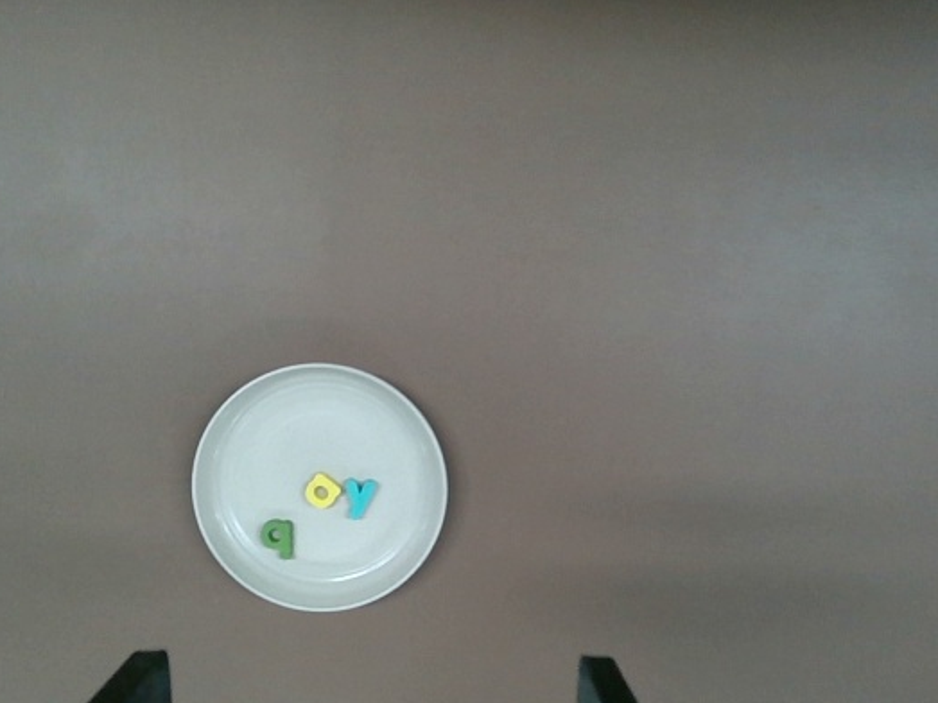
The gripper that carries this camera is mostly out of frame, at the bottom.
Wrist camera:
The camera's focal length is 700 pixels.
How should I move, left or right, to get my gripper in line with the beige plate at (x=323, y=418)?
Left
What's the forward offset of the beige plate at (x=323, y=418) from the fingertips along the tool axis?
Roughly 39.4 cm
